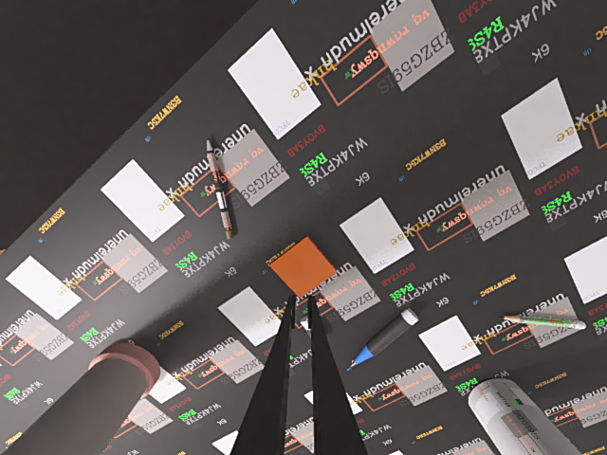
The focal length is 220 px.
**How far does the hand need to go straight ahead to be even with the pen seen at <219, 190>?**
12.0 centimetres.

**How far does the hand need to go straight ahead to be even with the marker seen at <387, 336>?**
11.1 centimetres.

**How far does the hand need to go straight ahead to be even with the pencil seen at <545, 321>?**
11.5 centimetres.

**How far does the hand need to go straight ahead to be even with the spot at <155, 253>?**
13.0 centimetres.

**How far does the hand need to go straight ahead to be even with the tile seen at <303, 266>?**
12.0 centimetres.

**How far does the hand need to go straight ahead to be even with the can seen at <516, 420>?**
7.1 centimetres.

